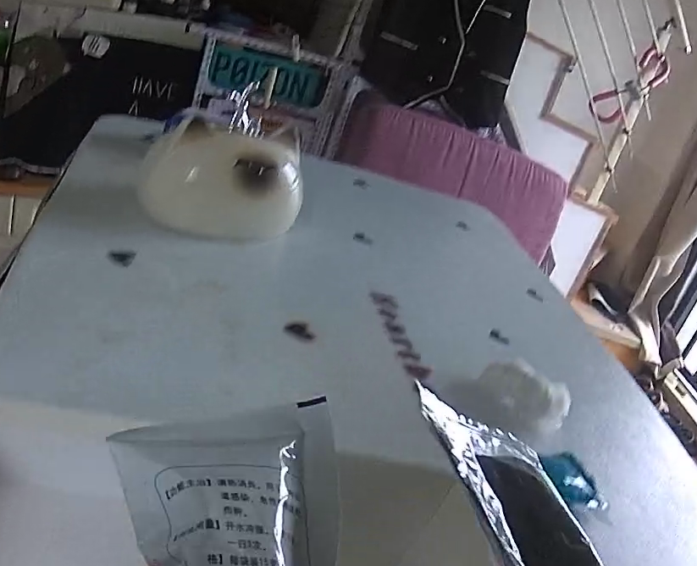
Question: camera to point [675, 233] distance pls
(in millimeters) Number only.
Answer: 2703

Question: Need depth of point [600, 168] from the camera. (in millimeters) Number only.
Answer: 2235

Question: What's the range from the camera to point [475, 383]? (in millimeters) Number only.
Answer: 554

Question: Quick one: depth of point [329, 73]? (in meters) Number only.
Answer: 1.889

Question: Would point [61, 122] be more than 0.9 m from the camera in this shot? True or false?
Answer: true

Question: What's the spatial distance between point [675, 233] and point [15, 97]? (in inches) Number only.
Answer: 107.2

